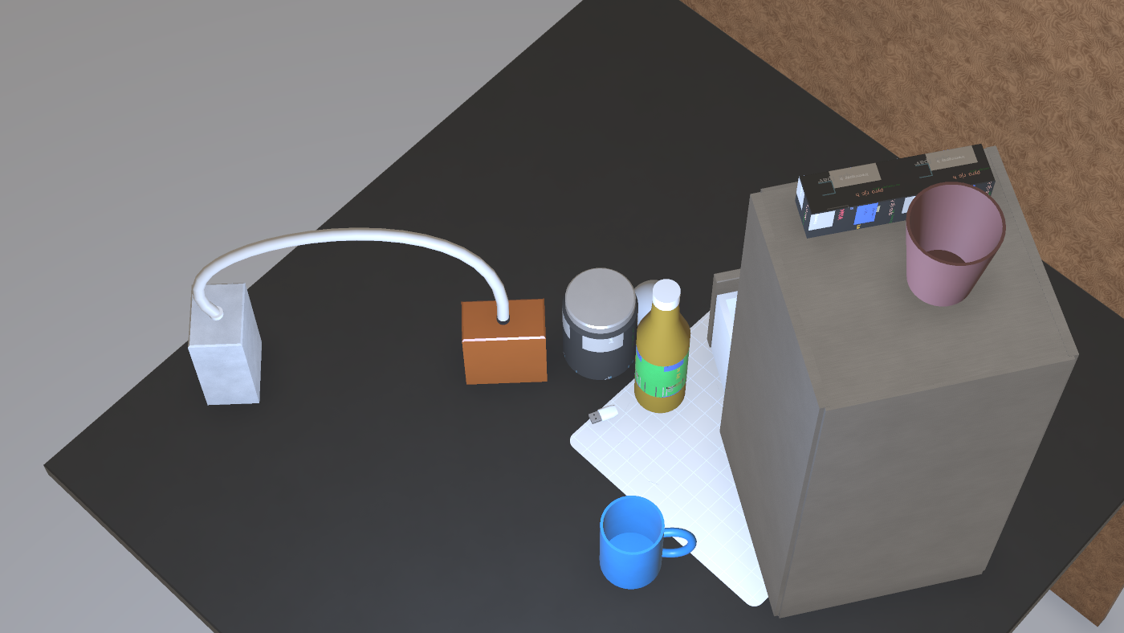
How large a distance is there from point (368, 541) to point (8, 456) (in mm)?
1212

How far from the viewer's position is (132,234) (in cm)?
354.2

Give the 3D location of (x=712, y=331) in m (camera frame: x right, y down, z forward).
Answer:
(0.175, 0.017, 2.401)

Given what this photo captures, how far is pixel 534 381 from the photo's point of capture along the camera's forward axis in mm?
2423

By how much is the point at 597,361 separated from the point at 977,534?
478mm

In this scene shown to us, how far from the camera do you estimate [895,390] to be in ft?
6.07

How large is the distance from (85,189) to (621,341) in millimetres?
1545

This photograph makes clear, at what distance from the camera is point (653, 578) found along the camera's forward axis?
2.30 meters

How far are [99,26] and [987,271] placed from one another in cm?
228.1

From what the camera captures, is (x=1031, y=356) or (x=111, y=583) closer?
(x=1031, y=356)

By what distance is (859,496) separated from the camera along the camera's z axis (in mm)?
2028

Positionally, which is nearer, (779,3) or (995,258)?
(995,258)

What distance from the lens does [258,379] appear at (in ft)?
7.91

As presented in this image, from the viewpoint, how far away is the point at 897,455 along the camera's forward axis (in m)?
1.96

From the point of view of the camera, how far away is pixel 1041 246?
2586mm

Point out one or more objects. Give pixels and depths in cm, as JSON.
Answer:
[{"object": "jar", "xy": [600, 324], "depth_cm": 232.3}, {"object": "box", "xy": [883, 189], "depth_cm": 190.5}]

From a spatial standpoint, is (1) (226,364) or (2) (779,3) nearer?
(1) (226,364)

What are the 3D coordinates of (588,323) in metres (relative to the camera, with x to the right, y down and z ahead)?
(0.029, 0.008, 2.323)
